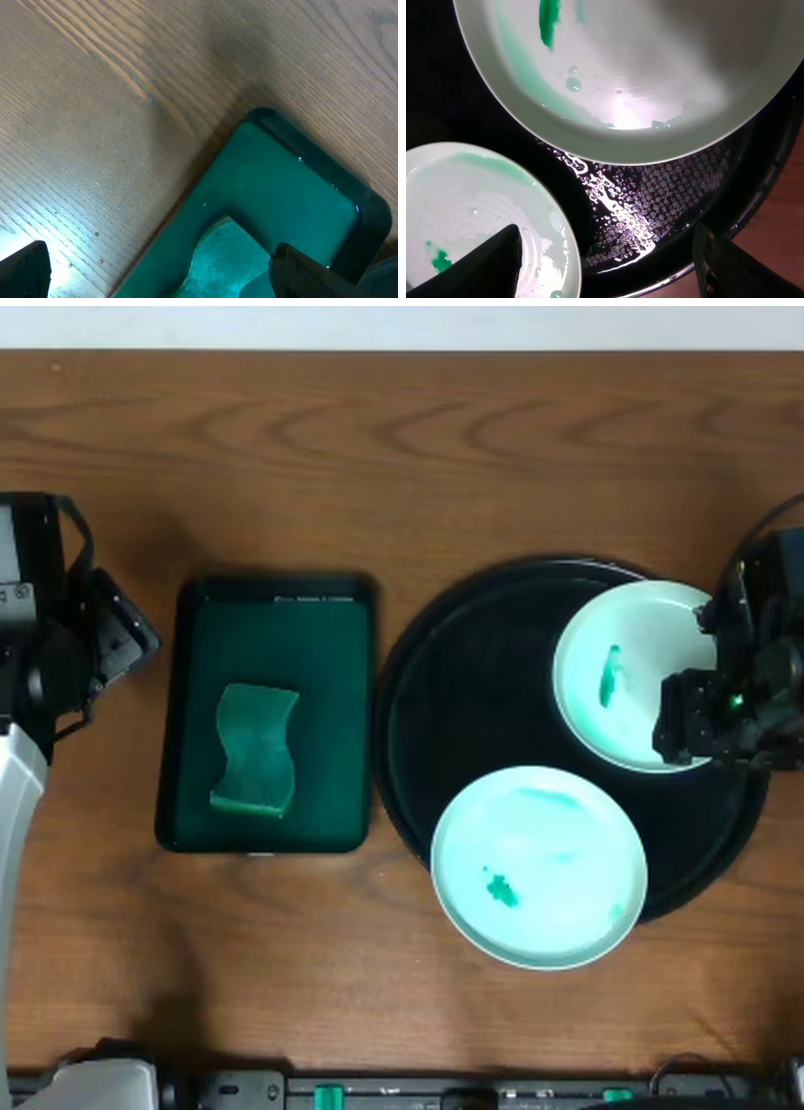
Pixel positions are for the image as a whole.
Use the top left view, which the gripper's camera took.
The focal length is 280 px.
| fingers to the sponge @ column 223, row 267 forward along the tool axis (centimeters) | 12.2 |
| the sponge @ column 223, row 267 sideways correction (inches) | right by 2.3 |
